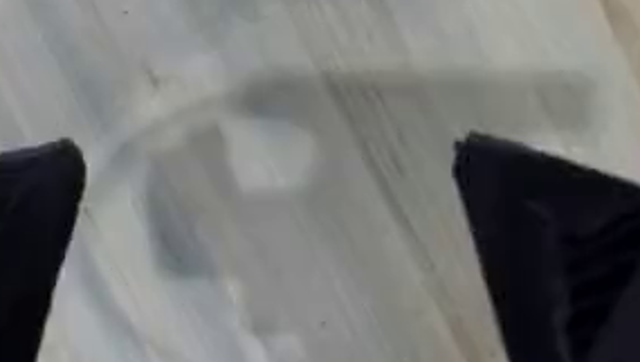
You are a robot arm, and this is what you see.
How far from the camera would you say pixel (311, 304) is? Answer: 0.427 m
Work out how far pixel (508, 19) is from the camera's viewpoint. Answer: 0.403 m
Work out how far pixel (311, 304) is from pixel (106, 142). Answer: 0.132 m
Please verify whether the lens is less than 0.6 m from pixel (465, 225). (Y/N) Answer: Y
